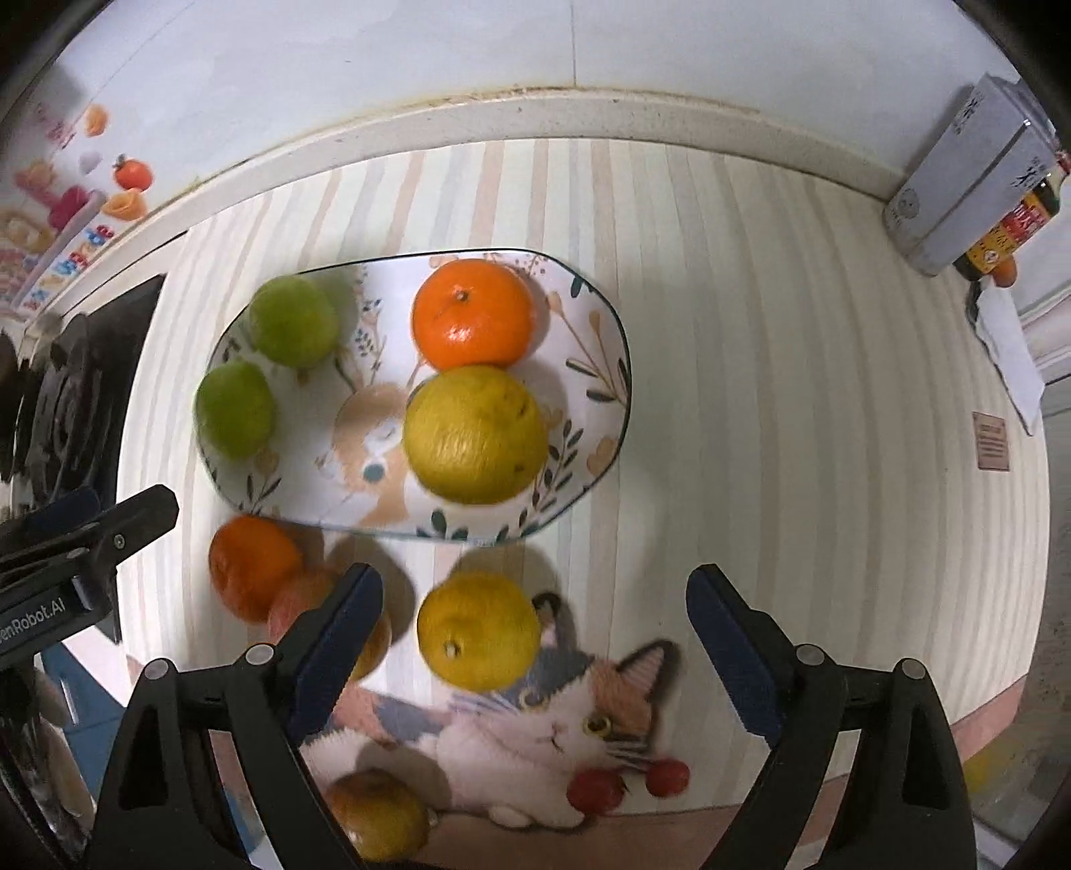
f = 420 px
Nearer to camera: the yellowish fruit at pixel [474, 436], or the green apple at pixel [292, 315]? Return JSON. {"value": "yellowish fruit"}
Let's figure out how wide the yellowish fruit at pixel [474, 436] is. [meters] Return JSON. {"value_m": 0.059}
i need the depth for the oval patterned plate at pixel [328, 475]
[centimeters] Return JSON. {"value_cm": 21.9}
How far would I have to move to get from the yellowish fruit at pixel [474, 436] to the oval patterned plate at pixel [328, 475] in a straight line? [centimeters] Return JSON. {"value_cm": 11.7}
